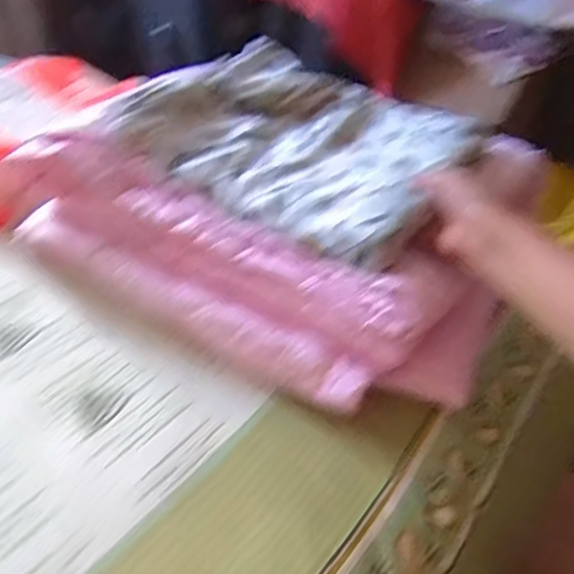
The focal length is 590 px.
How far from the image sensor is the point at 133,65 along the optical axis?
152.6cm

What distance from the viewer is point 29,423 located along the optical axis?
545 mm

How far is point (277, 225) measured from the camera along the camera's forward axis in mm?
577

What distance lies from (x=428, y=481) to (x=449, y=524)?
0.131 feet

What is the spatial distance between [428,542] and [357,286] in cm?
23.0

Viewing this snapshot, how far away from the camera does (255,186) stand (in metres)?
0.608

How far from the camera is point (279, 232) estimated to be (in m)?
0.575

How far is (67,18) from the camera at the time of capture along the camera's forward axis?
1515 mm

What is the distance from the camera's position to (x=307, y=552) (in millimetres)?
477

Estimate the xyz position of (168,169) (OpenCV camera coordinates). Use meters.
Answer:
(-0.129, -0.128, 0.636)

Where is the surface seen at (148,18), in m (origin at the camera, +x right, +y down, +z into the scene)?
(-0.330, -0.637, 1.391)

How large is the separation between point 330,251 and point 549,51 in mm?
813

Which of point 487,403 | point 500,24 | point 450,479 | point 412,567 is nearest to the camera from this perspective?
point 412,567

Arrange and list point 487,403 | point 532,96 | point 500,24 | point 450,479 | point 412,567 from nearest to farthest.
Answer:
point 412,567 < point 450,479 < point 487,403 < point 500,24 < point 532,96

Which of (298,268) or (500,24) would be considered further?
(500,24)

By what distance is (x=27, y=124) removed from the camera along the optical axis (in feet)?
2.821

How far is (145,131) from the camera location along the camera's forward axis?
63.8 centimetres

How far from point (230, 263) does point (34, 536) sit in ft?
0.948

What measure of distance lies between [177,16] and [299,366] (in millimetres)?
1078

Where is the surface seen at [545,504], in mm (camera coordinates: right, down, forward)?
(434, 366, 983)

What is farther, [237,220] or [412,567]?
[237,220]

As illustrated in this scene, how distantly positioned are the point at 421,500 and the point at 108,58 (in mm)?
1425

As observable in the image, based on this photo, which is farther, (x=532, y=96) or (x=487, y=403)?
(x=532, y=96)
